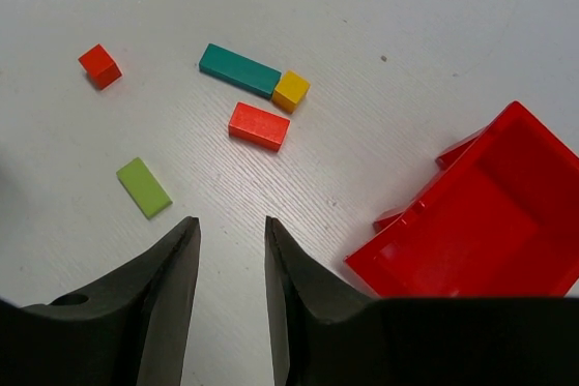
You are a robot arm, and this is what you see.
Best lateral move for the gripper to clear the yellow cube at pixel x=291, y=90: left.
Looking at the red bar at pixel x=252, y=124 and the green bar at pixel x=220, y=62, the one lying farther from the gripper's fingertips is the green bar.
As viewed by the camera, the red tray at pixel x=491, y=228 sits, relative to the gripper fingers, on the right.
